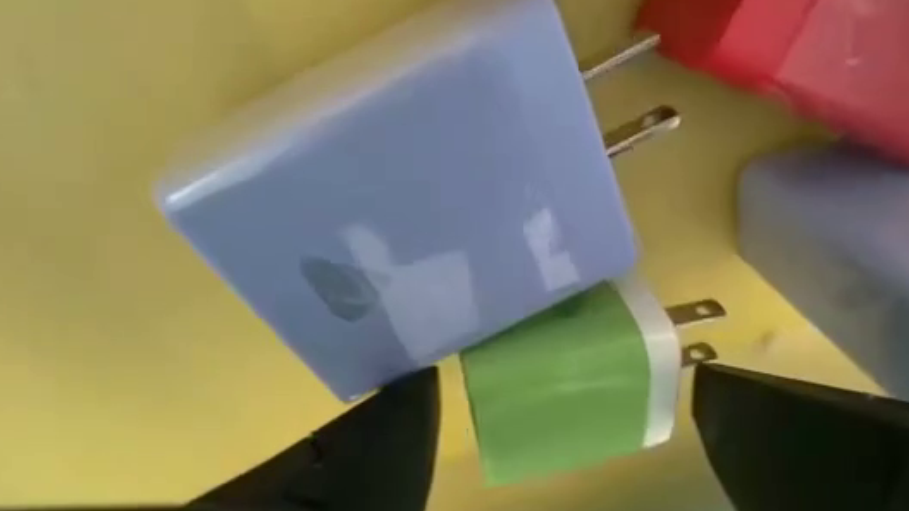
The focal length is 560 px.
Q: If the green-and-white plug block near <575, 375> and the red block near <896, 62> swapped places, which way would the red block near <896, 62> have to move across the image, left or right?
A: left
Q: From the viewpoint of someone looking out from the camera, is the red block near <896, 62> on their left or right?
A: right
